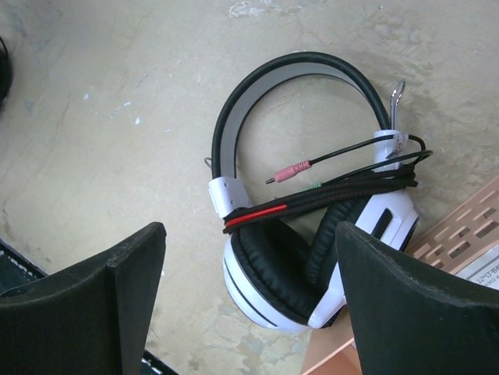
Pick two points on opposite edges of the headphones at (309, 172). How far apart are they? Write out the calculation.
True size ≈ 19.8 cm
Opposite edges: (289, 54), (335, 316)
Apparent size = √((335 - 289)² + (316 - 54)²) = 266 px
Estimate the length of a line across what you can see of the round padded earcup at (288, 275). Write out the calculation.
True size ≈ 7.4 cm
Opposite edges: (251, 225), (313, 310)
Apparent size = √((313 - 251)² + (310 - 225)²) = 105 px
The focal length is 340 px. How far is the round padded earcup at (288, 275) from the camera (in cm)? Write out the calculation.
Depth = focal length × true size / apparent size = 340 × 7.4 / 105 = 24.0 cm
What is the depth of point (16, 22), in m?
0.389
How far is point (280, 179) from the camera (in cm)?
27.7
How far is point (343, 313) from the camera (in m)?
0.272
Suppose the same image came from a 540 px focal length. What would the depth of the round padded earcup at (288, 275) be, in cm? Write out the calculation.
Depth = focal length × true size / apparent size = 540 × 7.4 / 105 = 38.1 cm
